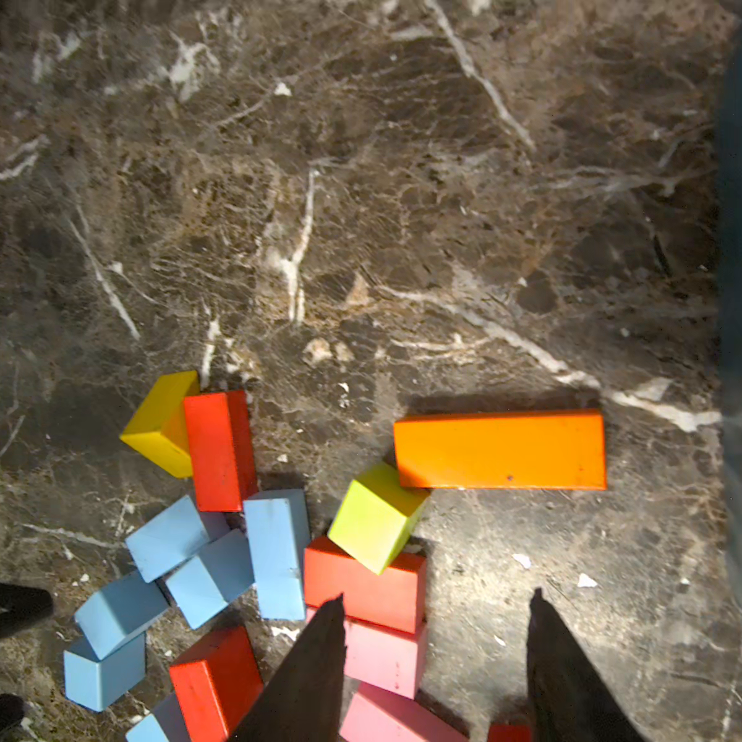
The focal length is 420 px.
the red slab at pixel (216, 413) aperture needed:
3.3 centimetres
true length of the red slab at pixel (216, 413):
5.9 centimetres
